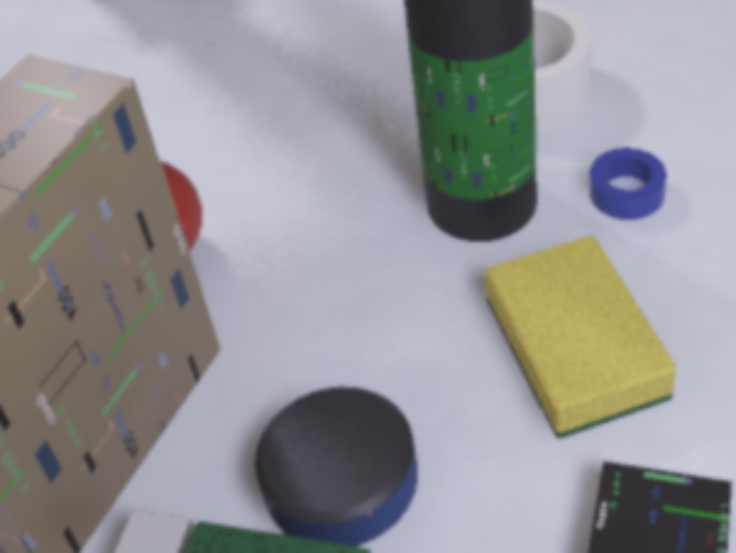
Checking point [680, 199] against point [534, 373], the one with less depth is point [534, 373].
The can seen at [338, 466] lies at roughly 62.2cm from the camera.
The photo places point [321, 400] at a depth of 65.2cm.
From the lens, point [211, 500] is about 66.0cm away.
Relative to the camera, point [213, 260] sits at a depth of 78.2cm.
